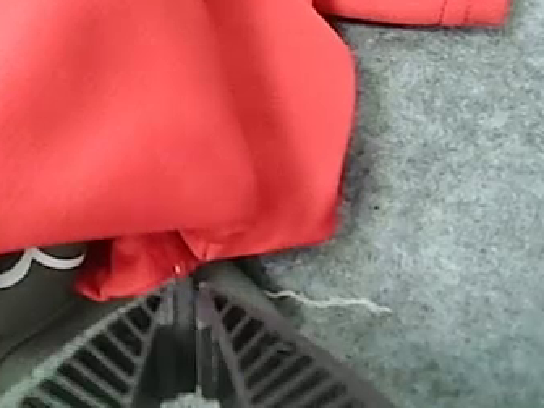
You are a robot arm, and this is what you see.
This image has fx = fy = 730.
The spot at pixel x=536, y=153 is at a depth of 211 mm.
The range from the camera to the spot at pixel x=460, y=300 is 194 mm.
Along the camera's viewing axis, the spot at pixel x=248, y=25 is 185 mm out.
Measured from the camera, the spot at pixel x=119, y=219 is 126 mm away.
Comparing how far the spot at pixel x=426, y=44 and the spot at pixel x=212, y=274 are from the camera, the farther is the spot at pixel x=426, y=44.
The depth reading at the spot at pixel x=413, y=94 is 220 mm.
